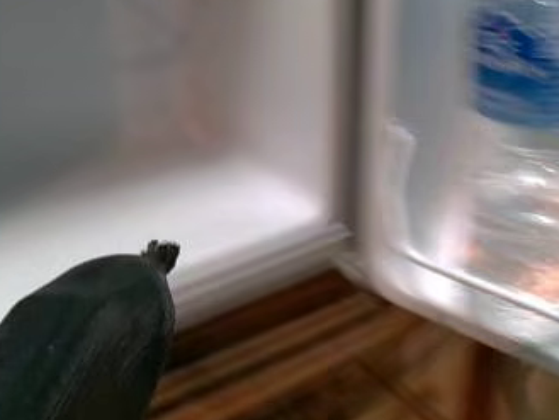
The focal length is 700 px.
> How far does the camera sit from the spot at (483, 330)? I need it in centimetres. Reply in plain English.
In camera coordinates, the spot at (483, 330) has a depth of 29.4 cm.
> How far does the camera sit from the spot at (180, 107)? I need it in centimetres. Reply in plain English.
In camera coordinates, the spot at (180, 107) has a depth of 55.0 cm.
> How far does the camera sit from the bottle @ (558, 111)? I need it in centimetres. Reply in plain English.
In camera coordinates, the bottle @ (558, 111) has a depth of 23.4 cm.
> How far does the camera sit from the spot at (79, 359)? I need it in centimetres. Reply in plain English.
In camera coordinates, the spot at (79, 359) has a depth of 6.9 cm.
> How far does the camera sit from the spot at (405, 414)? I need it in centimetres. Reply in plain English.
In camera coordinates, the spot at (405, 414) has a depth of 61.1 cm.
